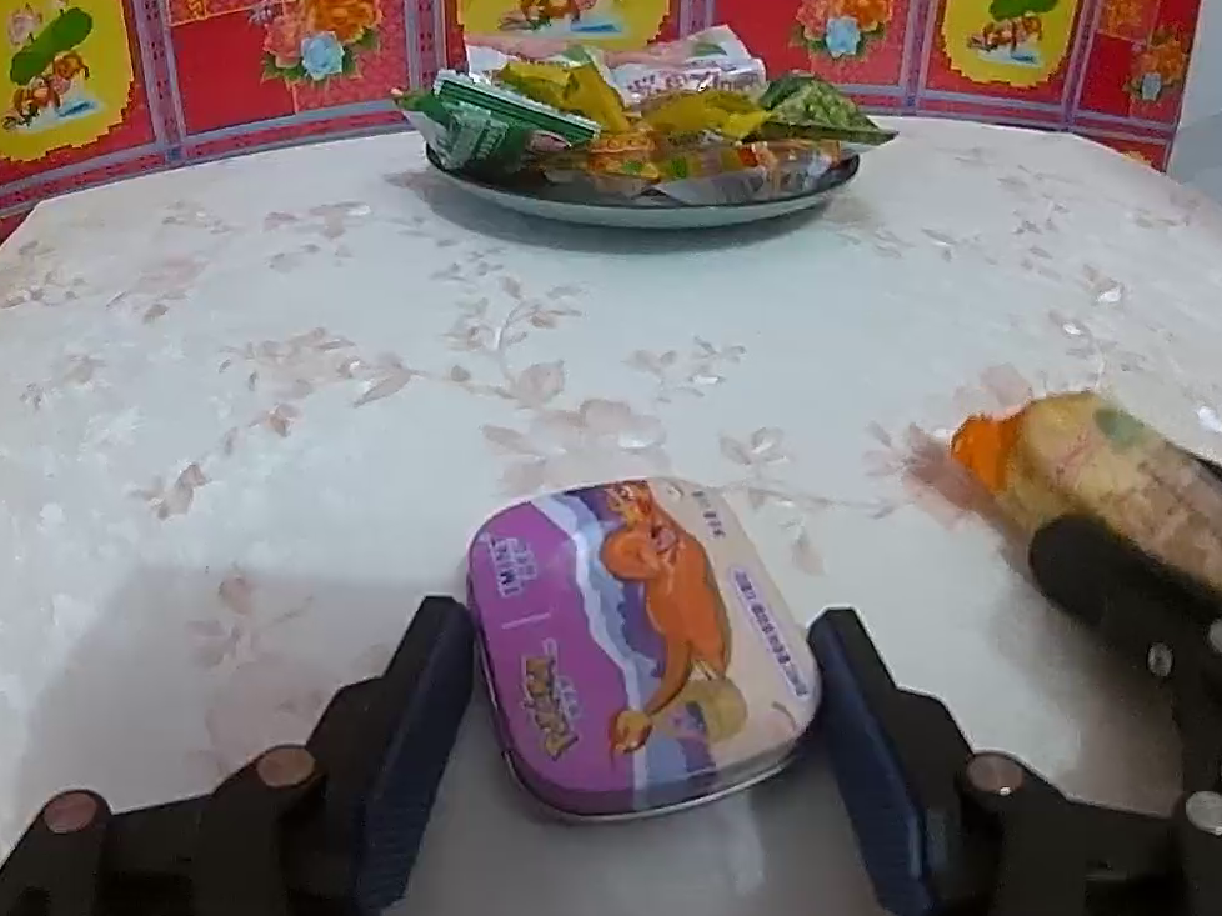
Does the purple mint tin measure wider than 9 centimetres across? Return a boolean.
False
